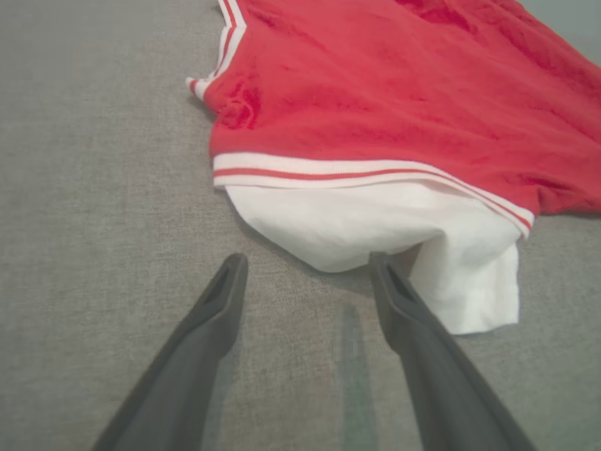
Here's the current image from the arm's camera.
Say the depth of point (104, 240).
12.2 centimetres
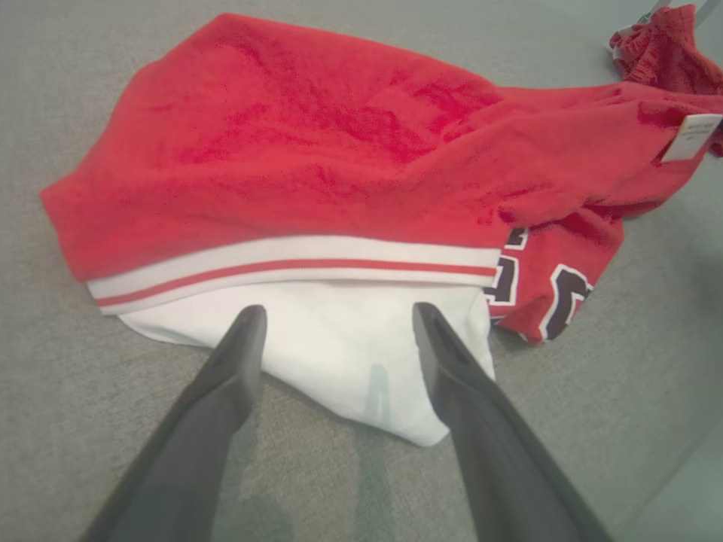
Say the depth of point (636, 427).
19.1 centimetres
